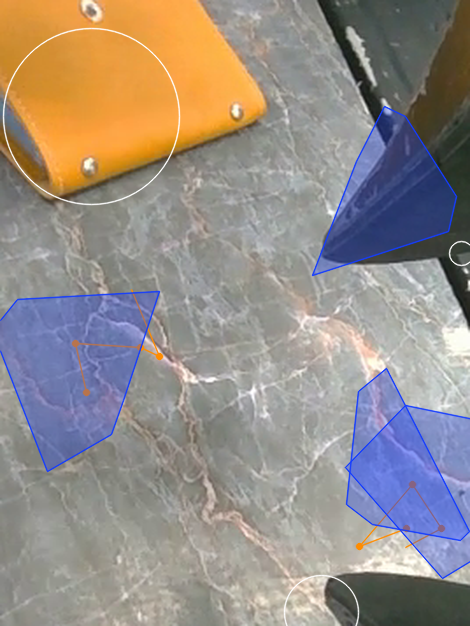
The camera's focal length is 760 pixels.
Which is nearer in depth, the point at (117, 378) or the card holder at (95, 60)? the point at (117, 378)
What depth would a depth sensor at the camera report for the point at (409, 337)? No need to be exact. 11 inches
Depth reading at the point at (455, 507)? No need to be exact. 9 inches
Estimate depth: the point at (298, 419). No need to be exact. 9 inches
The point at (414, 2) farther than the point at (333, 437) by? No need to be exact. 7 inches
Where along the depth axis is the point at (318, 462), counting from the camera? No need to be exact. 9 inches
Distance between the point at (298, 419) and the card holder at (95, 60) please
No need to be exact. 6 inches
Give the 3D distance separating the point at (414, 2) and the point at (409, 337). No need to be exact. 9 inches
